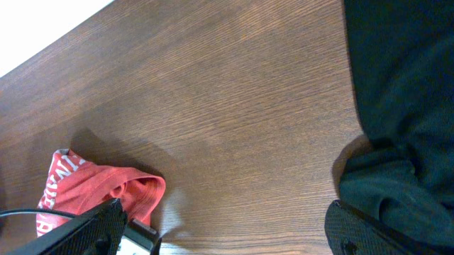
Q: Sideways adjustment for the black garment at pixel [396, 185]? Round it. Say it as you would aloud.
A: Right by seventeen centimetres.
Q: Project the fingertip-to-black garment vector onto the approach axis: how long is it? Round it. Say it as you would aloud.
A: Eleven centimetres.
